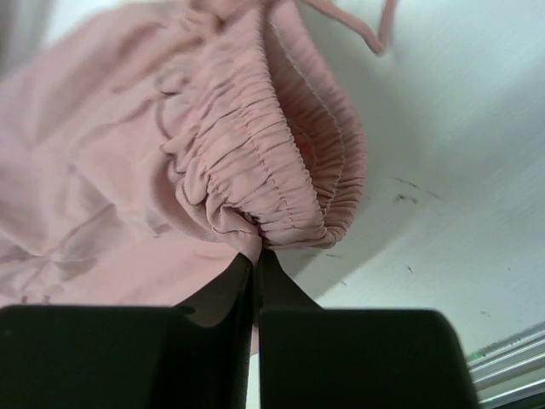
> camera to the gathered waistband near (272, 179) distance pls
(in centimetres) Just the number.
12.3
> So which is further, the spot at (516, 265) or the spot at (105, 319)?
spot at (516, 265)
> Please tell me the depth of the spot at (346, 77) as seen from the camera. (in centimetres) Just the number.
20.1
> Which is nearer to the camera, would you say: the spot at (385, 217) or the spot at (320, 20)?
spot at (320, 20)
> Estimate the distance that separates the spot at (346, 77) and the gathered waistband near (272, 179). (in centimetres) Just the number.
11.3
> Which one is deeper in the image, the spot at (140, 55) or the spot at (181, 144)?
spot at (140, 55)
